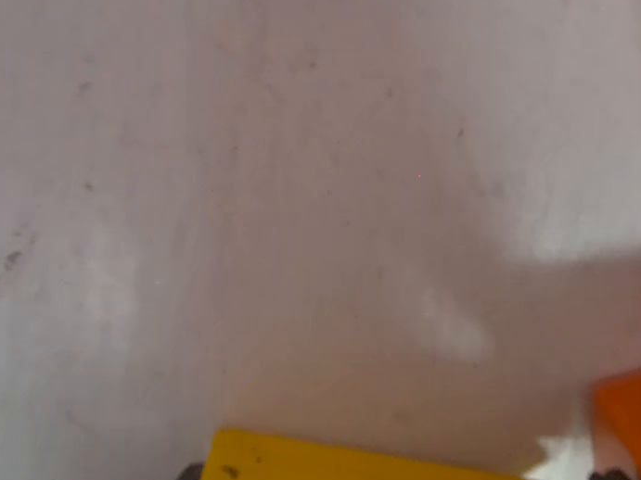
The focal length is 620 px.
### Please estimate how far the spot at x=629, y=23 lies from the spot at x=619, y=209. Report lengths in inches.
1.0 in.

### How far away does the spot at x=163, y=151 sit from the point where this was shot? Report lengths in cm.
8.6 cm.

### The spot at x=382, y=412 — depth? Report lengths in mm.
103 mm.

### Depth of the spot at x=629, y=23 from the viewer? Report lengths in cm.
7.8 cm.

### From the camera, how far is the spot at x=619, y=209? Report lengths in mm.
90 mm.

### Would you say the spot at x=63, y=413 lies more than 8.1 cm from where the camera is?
Yes.

